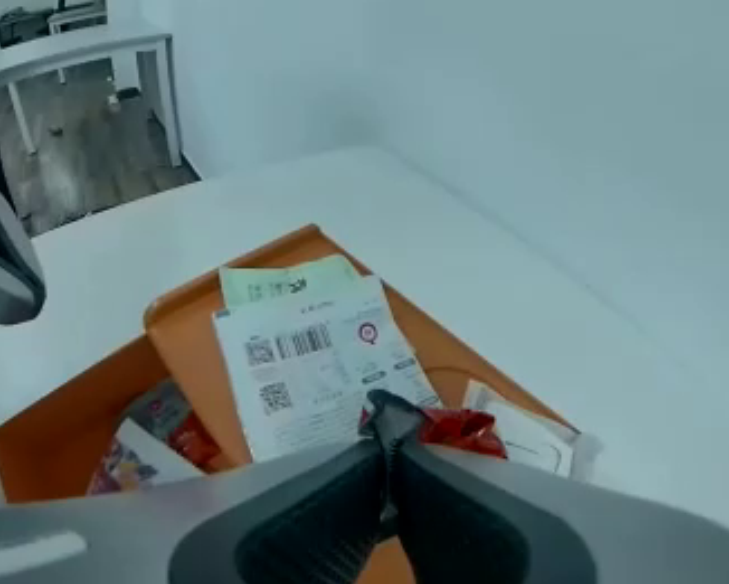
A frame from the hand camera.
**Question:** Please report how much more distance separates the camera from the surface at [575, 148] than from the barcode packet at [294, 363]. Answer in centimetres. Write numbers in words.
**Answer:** fifteen centimetres

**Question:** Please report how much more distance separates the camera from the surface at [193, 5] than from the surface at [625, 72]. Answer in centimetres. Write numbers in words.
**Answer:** seventy-seven centimetres

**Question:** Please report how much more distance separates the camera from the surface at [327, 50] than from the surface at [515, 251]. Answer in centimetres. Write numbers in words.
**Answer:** seventeen centimetres

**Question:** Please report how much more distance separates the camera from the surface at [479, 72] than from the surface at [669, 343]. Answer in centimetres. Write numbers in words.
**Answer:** six centimetres

